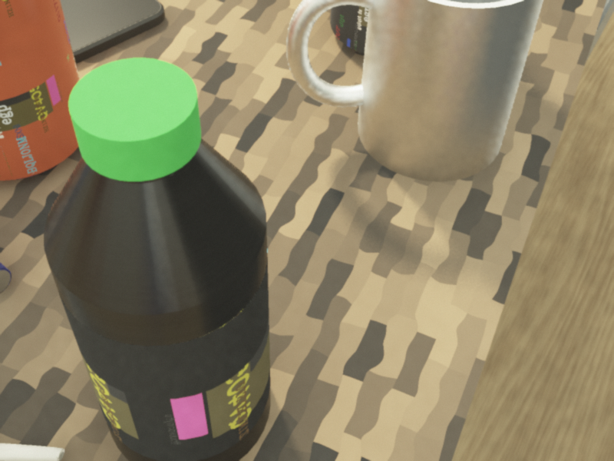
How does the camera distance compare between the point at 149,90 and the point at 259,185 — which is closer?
the point at 149,90

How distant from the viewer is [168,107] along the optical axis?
0.610ft

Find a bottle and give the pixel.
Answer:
(163, 270)

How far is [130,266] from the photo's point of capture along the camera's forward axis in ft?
0.652

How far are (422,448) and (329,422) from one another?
3.6cm

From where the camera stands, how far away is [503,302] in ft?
1.102

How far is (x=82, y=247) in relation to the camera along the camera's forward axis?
20.2cm

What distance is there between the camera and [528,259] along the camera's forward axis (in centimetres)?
127.2

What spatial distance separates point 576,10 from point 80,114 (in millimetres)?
376

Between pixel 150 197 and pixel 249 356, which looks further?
pixel 249 356

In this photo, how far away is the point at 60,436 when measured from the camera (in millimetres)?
292

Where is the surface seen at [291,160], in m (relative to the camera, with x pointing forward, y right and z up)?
(0.388, -0.008, 0.034)

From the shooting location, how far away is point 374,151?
38.7 cm

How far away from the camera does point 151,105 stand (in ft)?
0.611

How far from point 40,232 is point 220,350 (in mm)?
162

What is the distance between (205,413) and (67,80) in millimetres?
182

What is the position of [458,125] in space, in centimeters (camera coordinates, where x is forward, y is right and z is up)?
(35.3, 6.7, 4.7)

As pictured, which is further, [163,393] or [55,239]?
[163,393]
